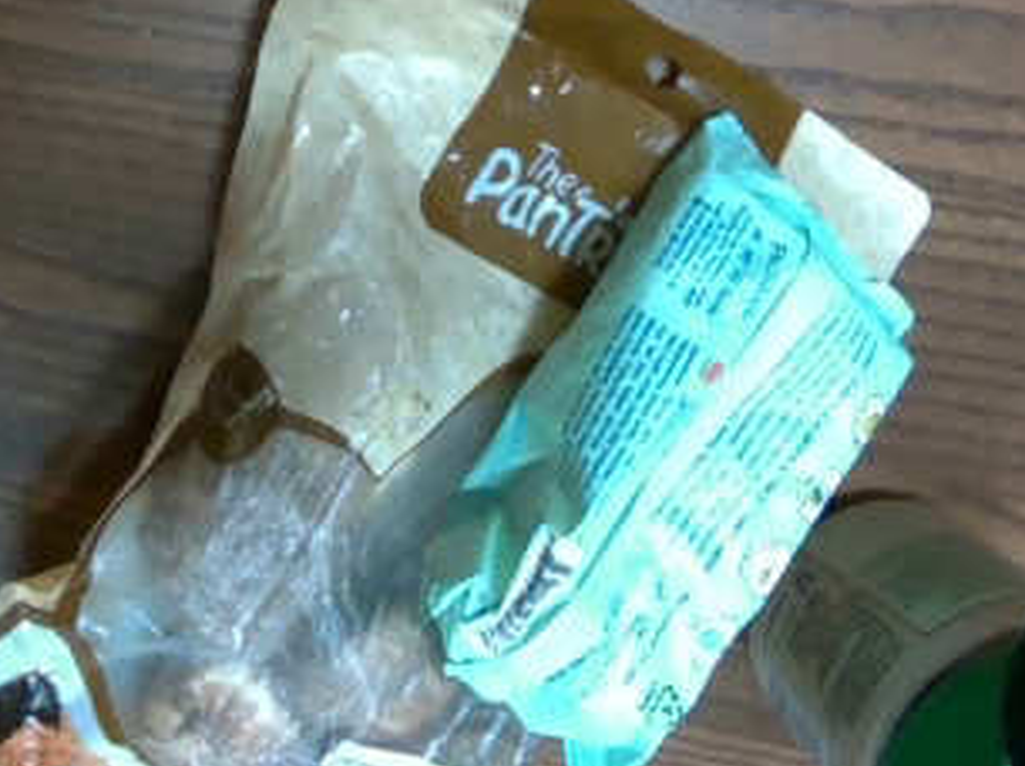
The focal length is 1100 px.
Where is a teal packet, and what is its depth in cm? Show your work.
Location: (700, 404)
Edges: (508, 702), (821, 220)
Apparent span = sqrt((821 - 508)^2 + (702 - 220)^2) = 575 px
Actual span ≈ 11.6 cm
Distance from the camera = focal length * actual span / apparent span = 1100 * 11.6 / 575 = 22.2 cm
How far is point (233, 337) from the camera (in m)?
0.21
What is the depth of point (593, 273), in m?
0.23
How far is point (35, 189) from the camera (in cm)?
22.2
